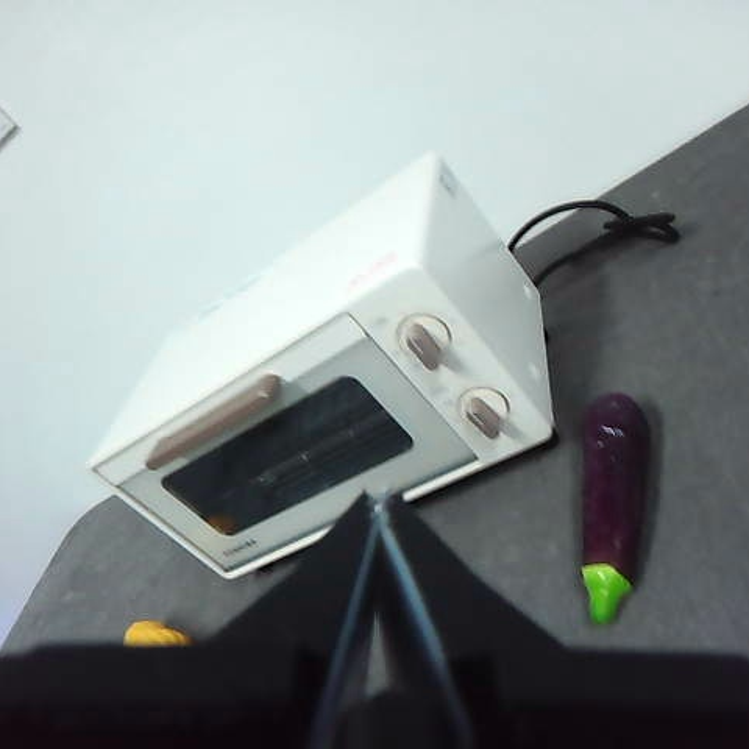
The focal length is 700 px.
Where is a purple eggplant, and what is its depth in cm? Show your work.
Position in the image: (617, 433)
Edge pixels: (582, 508), (643, 508)
Span in pixels = 643 - 582 = 61 px
True span: about 3.8 cm
Depth = focal length * true span / span in pixels = 700 * 3.8 / 61 = 43.6 cm
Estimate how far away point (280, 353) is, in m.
0.511
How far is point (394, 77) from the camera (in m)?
0.764
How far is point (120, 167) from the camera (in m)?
0.834
